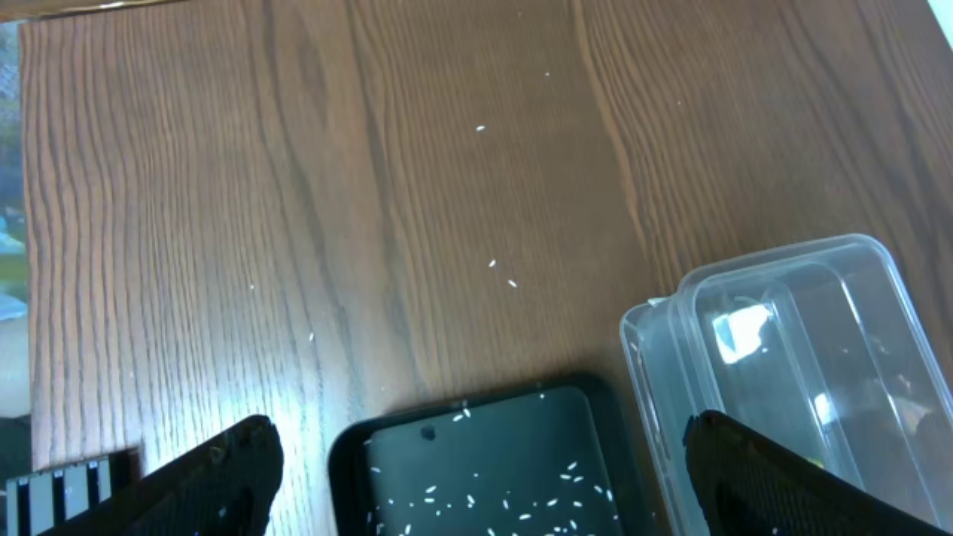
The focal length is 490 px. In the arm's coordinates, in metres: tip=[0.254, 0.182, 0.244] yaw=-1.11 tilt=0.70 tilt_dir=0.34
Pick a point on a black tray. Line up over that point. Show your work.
Black tray: pixel (484, 451)
Where the gripper would land: (441, 402)
Error right in the image: about 0.030 m
Error up in the image: about -0.033 m
Image right, in the arm's axes = (cos(yaw), sin(yaw)) = (cos(-1.11), sin(-1.11)) = (0.445, -0.896)
Image up, in the arm's axes = (-sin(yaw), cos(yaw)) = (0.896, 0.445)
Move = error right * image right + error up * image up = 0.030 * (0.445, -0.896) + (-0.033) * (0.896, 0.445) = (-0.016, -0.042) m
Goal = tip + move = (0.254, 0.182) + (-0.016, -0.042) = (0.238, 0.140) m
Length of the move = sqrt((-0.016)^2 + (-0.042)^2) = 0.045 m
Lined up before the move (within 0.02 m)? 0.045 >= 0.02, so no
